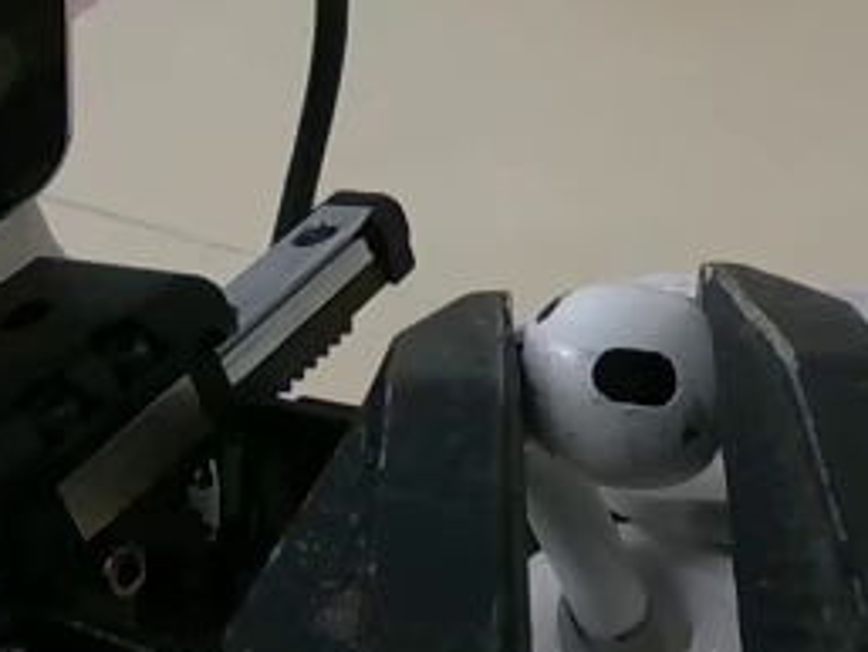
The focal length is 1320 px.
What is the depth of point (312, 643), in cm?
6.4
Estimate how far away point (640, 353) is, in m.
0.093
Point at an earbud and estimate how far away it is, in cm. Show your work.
Location: (619, 356)
Opposite edges: (619, 285), (619, 488)
Apparent size = 488 − 285 = 203 px
Real size ≈ 1.4 cm
Distance from the camera = focal length × real size / apparent size = 1320 × 1.4 / 203 = 9.1 cm
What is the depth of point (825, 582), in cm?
6.6
